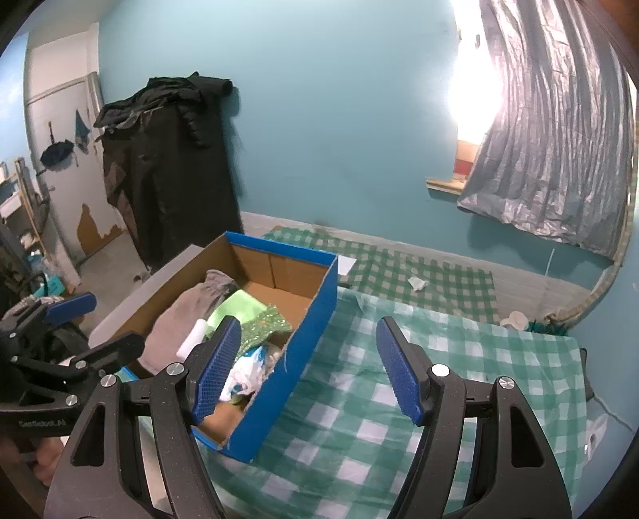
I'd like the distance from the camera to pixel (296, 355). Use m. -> ~0.276 metres
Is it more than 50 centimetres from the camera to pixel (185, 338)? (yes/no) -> No
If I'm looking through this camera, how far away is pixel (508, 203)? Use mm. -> ~697 millimetres
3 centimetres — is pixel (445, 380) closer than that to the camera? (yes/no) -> No
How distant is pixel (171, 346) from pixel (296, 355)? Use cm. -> ~17.0 centimetres
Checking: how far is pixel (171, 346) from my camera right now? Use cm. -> ~27.9 centimetres
